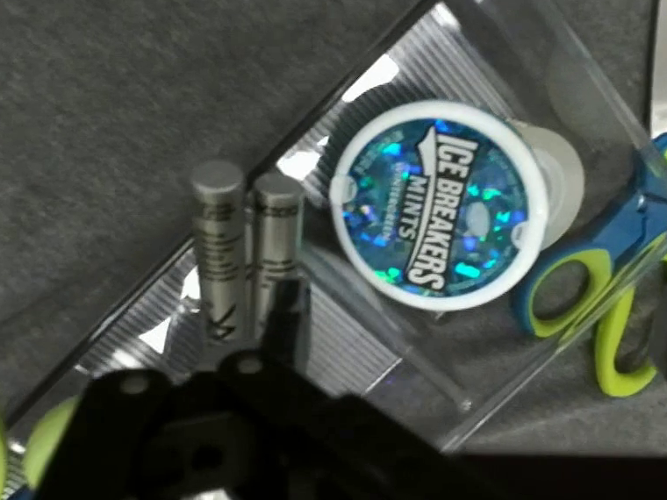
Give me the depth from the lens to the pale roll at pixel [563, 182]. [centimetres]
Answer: About 24.6cm.
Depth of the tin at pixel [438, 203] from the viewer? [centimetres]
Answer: Looks like 23.0cm.
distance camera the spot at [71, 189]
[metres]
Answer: Close to 0.240m.
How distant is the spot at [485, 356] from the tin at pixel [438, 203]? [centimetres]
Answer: Straight line: 9.5cm.
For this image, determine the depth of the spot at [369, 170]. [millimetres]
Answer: Somewhere near 233mm.
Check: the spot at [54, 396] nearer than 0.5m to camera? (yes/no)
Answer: Yes.
